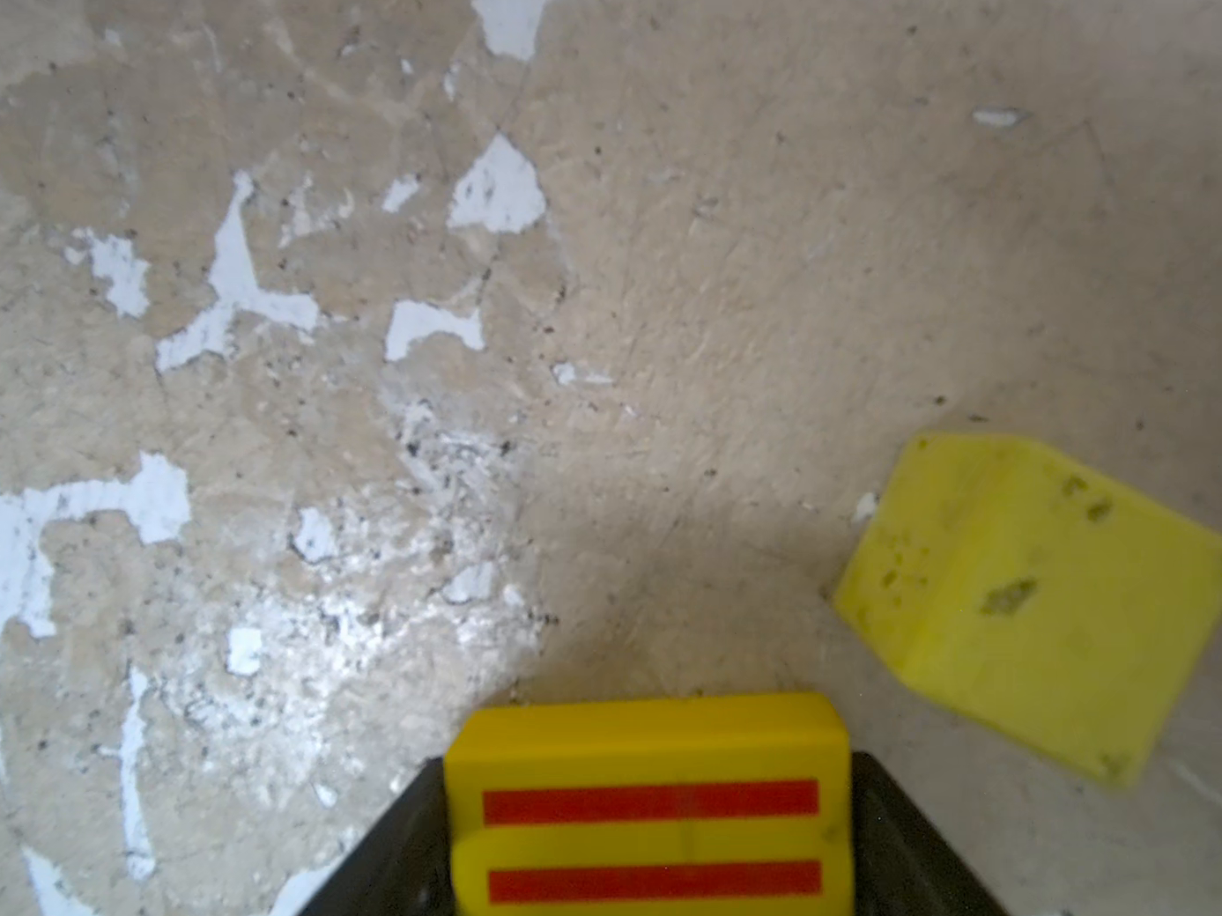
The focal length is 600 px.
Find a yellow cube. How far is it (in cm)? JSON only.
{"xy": [1032, 591], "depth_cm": 6.9}
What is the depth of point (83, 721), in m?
0.10
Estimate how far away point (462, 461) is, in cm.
9.7
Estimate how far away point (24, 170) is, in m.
0.10
